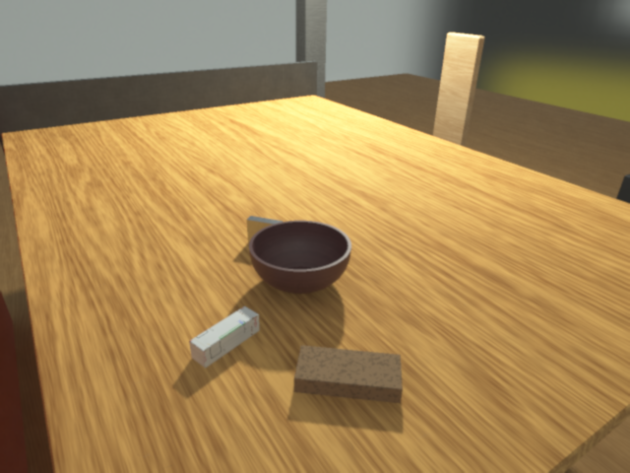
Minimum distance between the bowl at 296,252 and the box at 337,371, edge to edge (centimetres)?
9.6
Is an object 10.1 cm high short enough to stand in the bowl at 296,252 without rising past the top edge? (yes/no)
No
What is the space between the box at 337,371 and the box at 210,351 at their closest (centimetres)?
7.6
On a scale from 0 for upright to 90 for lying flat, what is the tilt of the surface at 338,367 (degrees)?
90
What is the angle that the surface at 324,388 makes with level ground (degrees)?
90
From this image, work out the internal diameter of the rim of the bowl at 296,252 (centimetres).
14.3
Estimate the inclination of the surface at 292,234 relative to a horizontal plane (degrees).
78
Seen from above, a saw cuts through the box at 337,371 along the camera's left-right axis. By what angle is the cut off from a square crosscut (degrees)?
84
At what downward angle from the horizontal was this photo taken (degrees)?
29
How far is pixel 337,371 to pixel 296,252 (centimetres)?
27.0
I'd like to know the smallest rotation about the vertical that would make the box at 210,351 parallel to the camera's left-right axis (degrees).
50
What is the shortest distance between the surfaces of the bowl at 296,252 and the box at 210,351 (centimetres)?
5.2
